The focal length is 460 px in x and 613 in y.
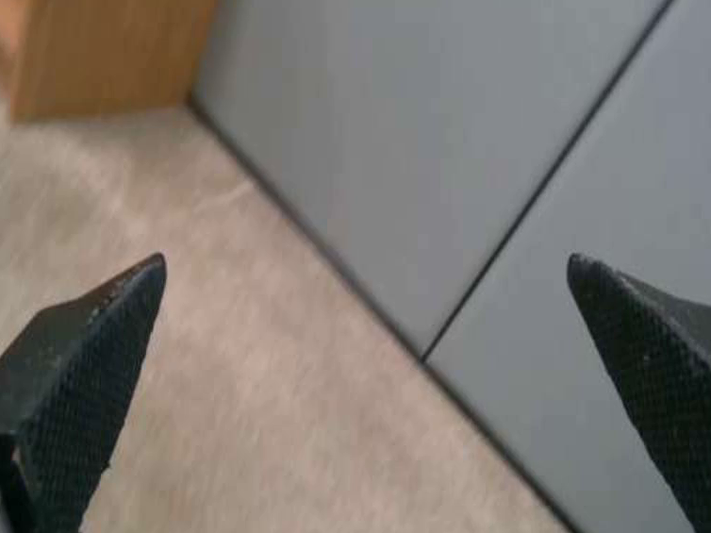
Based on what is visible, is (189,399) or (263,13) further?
(263,13)

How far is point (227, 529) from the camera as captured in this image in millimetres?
414

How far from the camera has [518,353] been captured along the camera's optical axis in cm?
69.0

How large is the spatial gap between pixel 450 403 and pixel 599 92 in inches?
15.55

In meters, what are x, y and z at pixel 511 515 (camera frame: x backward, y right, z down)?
(-0.673, 0.222, 0.268)

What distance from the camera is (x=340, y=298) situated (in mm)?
739

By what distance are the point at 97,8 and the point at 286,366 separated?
436 mm

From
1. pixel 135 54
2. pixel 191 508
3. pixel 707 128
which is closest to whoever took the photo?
pixel 191 508

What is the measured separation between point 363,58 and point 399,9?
7.5cm

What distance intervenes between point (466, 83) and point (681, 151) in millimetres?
256

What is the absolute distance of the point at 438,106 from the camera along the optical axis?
2.149 ft

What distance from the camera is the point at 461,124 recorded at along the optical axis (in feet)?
2.122

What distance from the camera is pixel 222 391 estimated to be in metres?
0.498

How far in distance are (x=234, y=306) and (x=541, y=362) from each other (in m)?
0.439

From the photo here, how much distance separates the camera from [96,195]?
55.3cm

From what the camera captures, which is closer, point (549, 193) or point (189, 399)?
point (189, 399)

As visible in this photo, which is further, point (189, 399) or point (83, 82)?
point (83, 82)

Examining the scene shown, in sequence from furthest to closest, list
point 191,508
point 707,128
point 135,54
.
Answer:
point 135,54 > point 707,128 > point 191,508

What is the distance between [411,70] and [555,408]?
0.422 m

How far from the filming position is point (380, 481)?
560 millimetres

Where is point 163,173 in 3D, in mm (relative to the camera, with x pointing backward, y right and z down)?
(-655, -284, -103)

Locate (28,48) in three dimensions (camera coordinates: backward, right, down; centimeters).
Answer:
(-52.4, -39.7, -19.8)

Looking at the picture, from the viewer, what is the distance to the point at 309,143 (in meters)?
0.766
